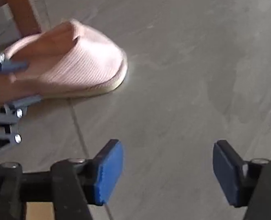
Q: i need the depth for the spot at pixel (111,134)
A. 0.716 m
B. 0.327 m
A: B
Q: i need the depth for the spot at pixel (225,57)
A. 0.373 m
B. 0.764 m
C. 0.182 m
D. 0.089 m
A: A
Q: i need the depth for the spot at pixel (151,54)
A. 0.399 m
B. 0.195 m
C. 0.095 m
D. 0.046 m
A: A
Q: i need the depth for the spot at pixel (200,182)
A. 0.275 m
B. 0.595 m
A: A
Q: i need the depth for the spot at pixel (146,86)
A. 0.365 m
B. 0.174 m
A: A
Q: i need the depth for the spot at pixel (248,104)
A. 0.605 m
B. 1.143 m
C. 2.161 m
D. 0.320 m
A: D
